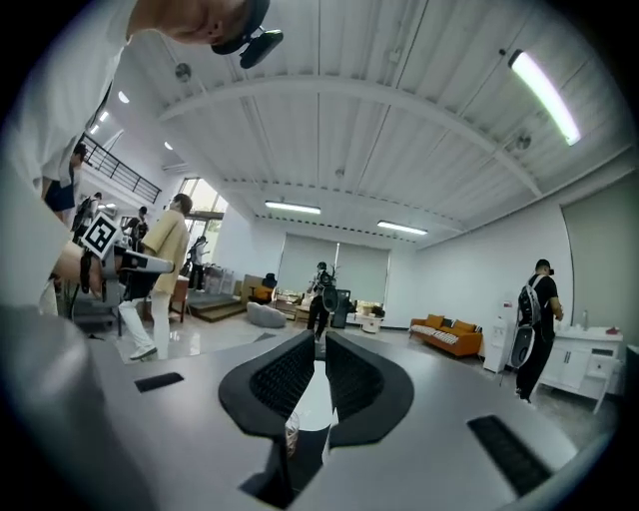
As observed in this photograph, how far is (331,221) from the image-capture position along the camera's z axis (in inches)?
171.73

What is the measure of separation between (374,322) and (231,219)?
580.7 centimetres

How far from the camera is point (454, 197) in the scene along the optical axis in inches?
83.37

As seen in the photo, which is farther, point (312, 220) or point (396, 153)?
point (312, 220)

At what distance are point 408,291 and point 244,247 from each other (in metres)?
5.651

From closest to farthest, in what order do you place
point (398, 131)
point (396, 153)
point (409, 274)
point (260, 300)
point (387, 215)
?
1. point (398, 131)
2. point (396, 153)
3. point (387, 215)
4. point (260, 300)
5. point (409, 274)

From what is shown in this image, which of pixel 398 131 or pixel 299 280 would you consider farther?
pixel 299 280

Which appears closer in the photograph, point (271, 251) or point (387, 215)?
point (387, 215)

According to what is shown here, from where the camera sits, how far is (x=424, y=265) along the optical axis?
13.851 ft

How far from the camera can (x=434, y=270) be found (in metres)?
3.718

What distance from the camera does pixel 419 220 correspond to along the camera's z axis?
9.408 ft

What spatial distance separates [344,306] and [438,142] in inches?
158.22

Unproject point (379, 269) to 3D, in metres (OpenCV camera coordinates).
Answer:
(1.990, 0.491, 4.843)

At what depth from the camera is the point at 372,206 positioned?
2.845 m

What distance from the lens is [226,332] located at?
7.570ft

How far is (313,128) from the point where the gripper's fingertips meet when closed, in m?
2.212

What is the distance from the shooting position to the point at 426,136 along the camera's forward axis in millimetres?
1295

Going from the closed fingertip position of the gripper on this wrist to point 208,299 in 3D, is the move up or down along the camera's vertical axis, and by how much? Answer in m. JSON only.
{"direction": "down", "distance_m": 1.053}

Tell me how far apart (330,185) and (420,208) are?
1.954 metres

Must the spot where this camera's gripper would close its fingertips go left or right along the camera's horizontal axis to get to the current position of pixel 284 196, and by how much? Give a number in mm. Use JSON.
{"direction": "left", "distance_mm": 789}

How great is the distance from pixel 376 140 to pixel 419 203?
5.573ft

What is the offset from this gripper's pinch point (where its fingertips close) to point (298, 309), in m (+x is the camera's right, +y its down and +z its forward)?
(-0.608, 1.444, 3.866)

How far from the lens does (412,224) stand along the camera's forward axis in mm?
3501

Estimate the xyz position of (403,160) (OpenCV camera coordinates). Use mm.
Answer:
(1178, -1348, 1767)

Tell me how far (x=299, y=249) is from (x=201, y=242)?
2941mm

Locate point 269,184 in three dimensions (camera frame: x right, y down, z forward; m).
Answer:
(-1.077, -1.496, 2.902)

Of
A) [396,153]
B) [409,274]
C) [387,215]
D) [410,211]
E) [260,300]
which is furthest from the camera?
[409,274]
